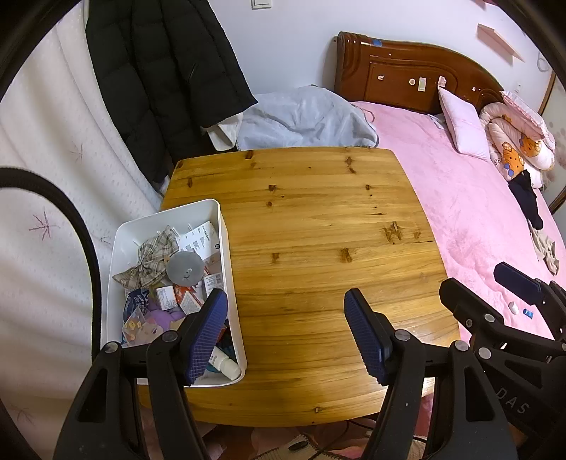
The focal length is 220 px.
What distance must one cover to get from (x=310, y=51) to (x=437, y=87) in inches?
27.78

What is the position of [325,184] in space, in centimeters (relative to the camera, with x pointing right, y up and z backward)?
(10.6, 12.6, -49.8)

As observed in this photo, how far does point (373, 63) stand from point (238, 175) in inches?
34.14

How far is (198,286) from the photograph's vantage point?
35.2 centimetres

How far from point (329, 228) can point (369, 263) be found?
0.355 feet

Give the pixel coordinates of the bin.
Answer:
(227,247)

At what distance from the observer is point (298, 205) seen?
0.470m

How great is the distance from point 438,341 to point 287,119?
85.5 cm

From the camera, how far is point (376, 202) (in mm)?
465

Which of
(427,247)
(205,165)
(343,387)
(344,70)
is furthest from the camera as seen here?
(344,70)

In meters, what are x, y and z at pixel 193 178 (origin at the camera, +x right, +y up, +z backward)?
(-0.228, 0.154, -0.527)

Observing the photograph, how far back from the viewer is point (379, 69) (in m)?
0.732

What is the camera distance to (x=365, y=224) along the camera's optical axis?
43.7cm

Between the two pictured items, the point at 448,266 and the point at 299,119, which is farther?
the point at 299,119

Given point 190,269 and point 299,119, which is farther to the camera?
point 299,119

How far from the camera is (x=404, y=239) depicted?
414mm

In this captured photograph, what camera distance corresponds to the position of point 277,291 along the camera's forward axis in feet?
1.232

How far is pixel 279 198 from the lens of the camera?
481 millimetres

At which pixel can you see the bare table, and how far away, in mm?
(318, 220), 448 mm
